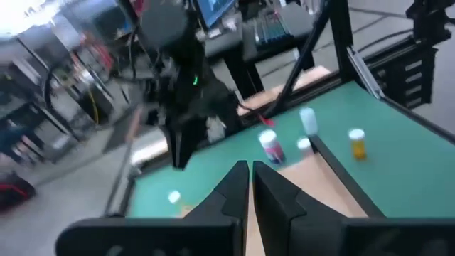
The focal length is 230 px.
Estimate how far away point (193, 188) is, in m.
0.585
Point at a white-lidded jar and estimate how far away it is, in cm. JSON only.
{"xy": [267, 136], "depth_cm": 51.0}
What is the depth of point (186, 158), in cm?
35.4
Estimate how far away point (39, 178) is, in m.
3.387
